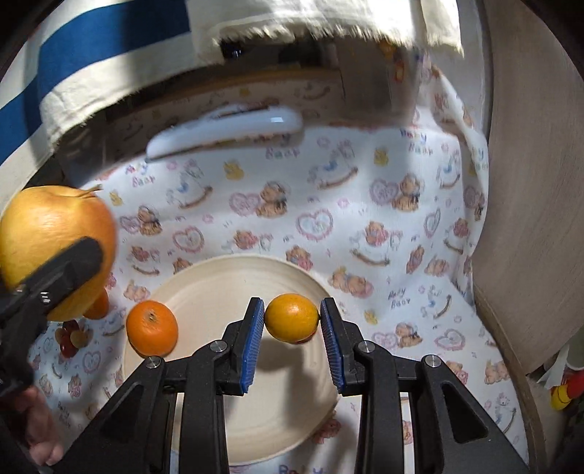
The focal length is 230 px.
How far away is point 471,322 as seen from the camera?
177mm

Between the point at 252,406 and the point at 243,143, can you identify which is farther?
the point at 243,143

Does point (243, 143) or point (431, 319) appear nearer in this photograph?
point (243, 143)

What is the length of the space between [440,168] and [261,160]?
0.574 ft

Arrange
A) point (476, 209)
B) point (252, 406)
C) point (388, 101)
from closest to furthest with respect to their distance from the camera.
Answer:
point (252, 406) < point (388, 101) < point (476, 209)

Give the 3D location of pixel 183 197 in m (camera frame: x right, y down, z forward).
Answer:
(-0.099, -0.045, 0.186)

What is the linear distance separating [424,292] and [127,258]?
0.366m

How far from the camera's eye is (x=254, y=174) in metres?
0.182

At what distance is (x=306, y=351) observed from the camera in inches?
6.57

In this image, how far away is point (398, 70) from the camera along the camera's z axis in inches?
5.21

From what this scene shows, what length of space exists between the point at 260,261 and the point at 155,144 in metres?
0.153

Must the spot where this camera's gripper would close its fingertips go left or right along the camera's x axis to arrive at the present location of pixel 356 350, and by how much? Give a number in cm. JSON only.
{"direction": "right", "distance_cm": 2.3}

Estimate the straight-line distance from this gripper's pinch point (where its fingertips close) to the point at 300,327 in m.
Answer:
0.018

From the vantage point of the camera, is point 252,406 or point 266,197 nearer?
point 252,406

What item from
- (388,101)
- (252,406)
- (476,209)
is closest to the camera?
(252,406)

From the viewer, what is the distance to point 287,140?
0.167 meters

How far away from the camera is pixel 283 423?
0.387ft

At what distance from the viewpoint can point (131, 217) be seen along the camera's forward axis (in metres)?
0.191

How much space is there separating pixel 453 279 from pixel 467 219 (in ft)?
0.265

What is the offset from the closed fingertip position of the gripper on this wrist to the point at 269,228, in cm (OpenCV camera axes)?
(-2.3, -5.4, 9.1)

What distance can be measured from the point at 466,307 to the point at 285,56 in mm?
520

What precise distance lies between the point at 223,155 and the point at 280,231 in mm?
94

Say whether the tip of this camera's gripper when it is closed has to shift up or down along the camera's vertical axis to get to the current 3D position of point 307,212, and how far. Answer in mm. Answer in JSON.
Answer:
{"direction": "up", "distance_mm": 69}

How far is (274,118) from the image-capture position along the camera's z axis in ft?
0.472

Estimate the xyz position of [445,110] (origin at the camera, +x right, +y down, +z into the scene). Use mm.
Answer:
(172, -152, 173)

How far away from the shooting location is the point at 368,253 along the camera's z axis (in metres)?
0.213

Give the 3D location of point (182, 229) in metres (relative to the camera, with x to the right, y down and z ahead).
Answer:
(-0.112, -0.017, 0.209)
